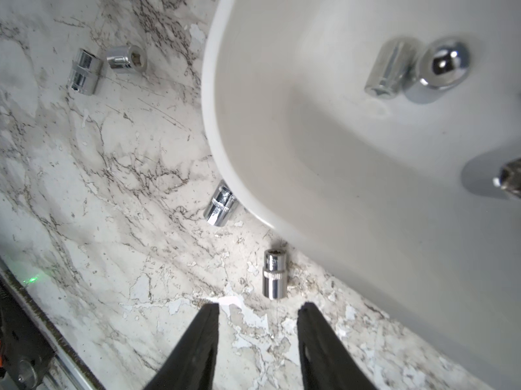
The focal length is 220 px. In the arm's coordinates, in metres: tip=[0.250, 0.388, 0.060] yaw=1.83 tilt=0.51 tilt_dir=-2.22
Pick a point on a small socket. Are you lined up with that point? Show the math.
Small socket: at (273, 273)
Going straight down, the gripper lands at: (274, 279)
Offset right in the image ≈ 0.000 m
Offset up in the image ≈ 0.003 m
Image right, in the arm's axes = (cos(yaw), sin(yaw)) = (cos(1.83), sin(1.83)) = (-0.256, 0.967)
Image up, in the arm's axes = (-sin(yaw), cos(yaw)) = (-0.967, -0.256)
Move = offset right × image right + offset up × image up = 0.000 × (-0.256, 0.967) + 0.003 × (-0.967, -0.256) = (-0.003, -0.001) m
Goal = tip + move = (0.250, 0.388) + (-0.003, -0.001) = (0.247, 0.387) m
Length of the move = √((-0.003)² + (-0.001)²) = 0.003 m
Lined up (within 0.02 m)? 0.003 < 0.02, so yes
